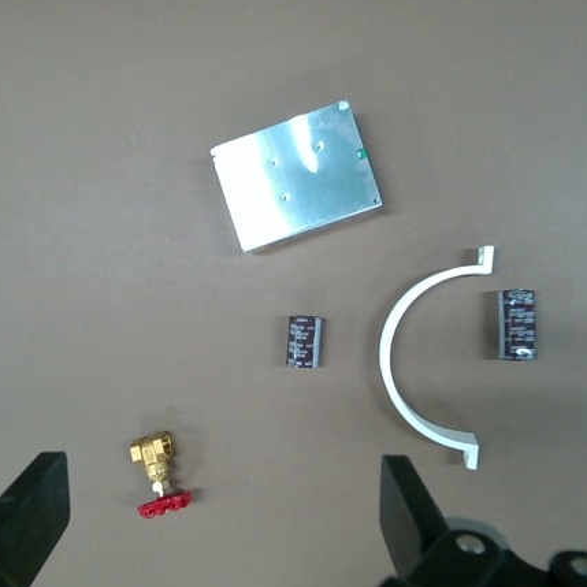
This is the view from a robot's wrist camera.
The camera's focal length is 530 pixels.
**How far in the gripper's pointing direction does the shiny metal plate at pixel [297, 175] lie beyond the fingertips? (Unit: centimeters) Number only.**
32.0

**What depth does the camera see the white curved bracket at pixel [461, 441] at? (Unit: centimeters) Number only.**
47.4

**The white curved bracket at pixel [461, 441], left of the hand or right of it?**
right

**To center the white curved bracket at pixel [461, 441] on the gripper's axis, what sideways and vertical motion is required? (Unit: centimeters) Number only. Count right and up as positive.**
19.3, -10.6

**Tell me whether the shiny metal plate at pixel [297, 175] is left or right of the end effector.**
right

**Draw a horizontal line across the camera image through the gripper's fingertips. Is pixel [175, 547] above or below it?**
below

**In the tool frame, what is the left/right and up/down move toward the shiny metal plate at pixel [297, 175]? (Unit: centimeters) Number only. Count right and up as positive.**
4.5, 13.0

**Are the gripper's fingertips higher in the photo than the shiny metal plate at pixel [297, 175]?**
no

